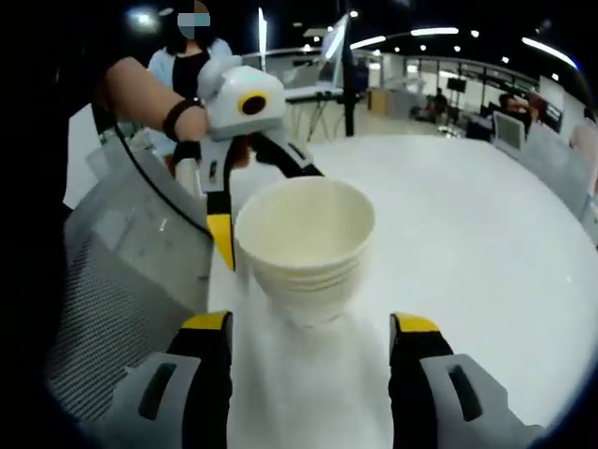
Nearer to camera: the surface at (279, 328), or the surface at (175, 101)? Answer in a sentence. Comparing the surface at (279, 328) with the surface at (175, 101), the nearer to the camera is the surface at (279, 328).
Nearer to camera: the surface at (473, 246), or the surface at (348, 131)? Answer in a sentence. Comparing the surface at (473, 246) with the surface at (348, 131), the nearer to the camera is the surface at (473, 246).
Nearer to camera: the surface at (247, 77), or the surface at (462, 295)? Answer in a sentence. Comparing the surface at (247, 77) with the surface at (462, 295), the nearer to the camera is the surface at (247, 77).
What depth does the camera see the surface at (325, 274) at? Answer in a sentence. The surface at (325, 274) lies at roughly 8.2 cm from the camera.
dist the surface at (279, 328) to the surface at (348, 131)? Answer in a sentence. The direct distance between the surface at (279, 328) and the surface at (348, 131) works out to 70.0 cm.
